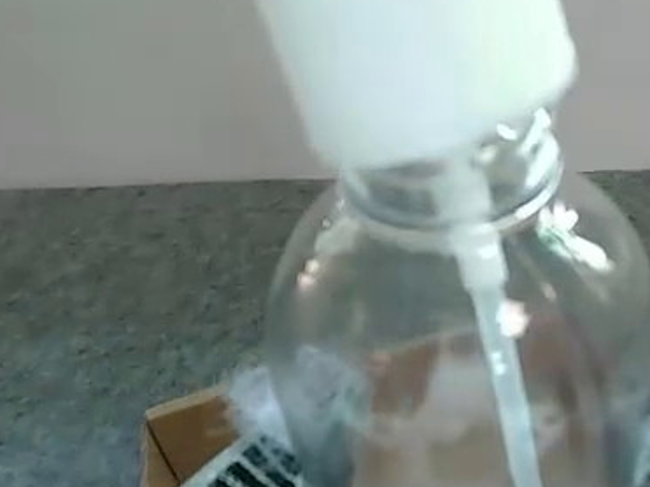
The spot at <626, 79> is at a depth of 0.353 metres.
Out of the spot at <260, 153> and the spot at <32, 419>, closest to the camera is the spot at <32, 419>.
Compared with the spot at <27, 452>, the spot at <88, 156> is farther from the lens by 0.129 metres.
Between the spot at <219, 170> and the spot at <32, 419>, the distance is 0.165 metres.
